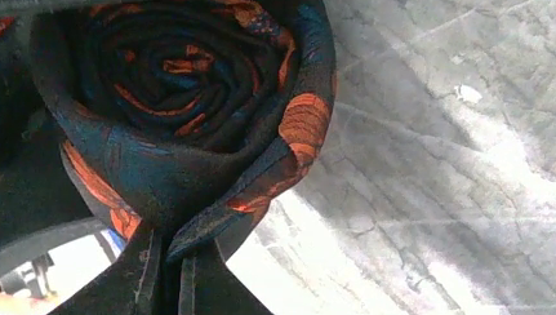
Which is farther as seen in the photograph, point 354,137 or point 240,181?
point 354,137

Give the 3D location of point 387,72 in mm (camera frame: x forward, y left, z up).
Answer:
(130, -24, 19)

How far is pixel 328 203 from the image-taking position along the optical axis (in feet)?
0.561

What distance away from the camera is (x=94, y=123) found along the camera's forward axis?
0.372 ft

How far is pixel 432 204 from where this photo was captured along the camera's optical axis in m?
0.137

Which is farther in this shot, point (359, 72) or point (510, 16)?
point (359, 72)

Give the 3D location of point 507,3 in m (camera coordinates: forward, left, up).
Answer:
(0.102, -0.039, 0.026)

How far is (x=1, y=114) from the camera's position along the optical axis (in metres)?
0.167

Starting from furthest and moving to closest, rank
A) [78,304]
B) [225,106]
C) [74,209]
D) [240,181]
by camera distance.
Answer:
[74,209] > [225,106] > [240,181] > [78,304]

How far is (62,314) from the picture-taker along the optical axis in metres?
0.079

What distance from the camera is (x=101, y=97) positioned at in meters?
0.125

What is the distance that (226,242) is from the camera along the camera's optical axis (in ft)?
0.393

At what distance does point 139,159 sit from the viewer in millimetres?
111

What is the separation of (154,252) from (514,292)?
3.08 inches

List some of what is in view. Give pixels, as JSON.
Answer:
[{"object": "tie", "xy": [185, 75]}]

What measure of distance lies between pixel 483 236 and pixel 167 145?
72mm

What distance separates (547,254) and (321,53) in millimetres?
62

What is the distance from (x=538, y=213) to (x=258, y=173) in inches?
2.15
